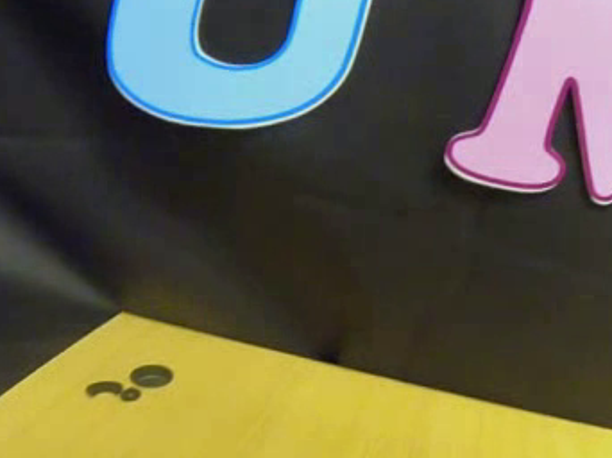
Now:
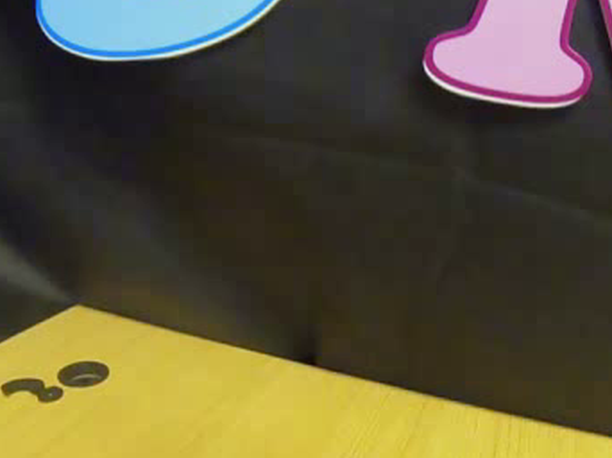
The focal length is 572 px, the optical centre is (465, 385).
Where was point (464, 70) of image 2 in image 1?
[473, 163]
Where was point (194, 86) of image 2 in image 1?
[255, 152]
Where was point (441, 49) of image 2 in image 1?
[458, 145]
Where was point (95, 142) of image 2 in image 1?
[160, 185]
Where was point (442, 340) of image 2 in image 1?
[441, 350]
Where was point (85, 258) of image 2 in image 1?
[134, 274]
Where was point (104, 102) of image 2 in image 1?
[164, 149]
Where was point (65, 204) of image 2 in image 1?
[127, 234]
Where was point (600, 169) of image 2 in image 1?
[566, 233]
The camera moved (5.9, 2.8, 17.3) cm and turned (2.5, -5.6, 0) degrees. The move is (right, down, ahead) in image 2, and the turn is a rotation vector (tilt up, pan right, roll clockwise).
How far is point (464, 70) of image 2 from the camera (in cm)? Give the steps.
Match in image 1: (473, 163)
Lens distortion: too large to triangulate
Depth by eye: about 35.8 cm
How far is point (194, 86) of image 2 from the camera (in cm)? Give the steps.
Match in image 1: (255, 152)
Lens distortion: too large to triangulate
Depth by eye: about 37.3 cm
